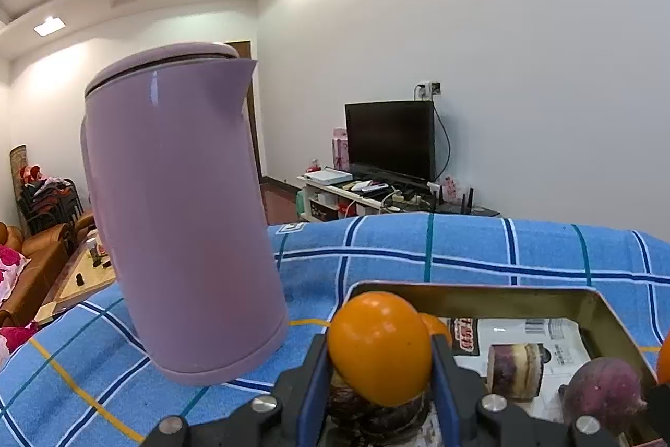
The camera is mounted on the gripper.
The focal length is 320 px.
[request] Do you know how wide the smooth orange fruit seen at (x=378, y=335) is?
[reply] about 33 mm
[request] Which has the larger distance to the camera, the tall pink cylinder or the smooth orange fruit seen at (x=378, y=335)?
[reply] the tall pink cylinder
